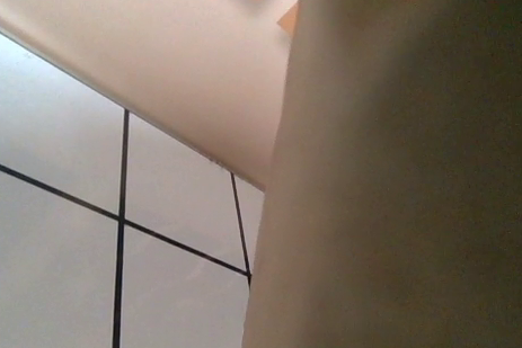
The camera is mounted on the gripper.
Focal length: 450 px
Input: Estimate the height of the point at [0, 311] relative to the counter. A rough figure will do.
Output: 0.00 m
